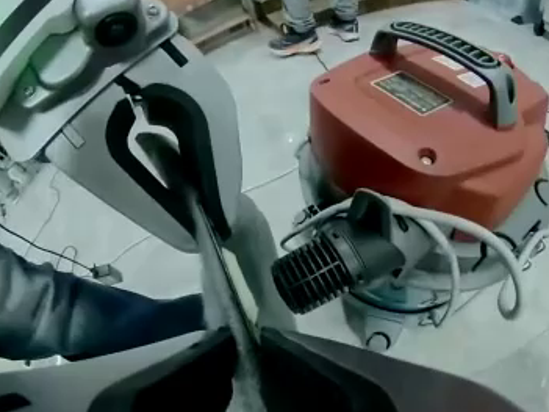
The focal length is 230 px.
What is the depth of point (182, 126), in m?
0.128
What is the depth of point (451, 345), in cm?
36.0
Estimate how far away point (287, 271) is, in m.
0.166
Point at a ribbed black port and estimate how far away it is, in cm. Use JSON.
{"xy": [310, 276], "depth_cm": 16.0}
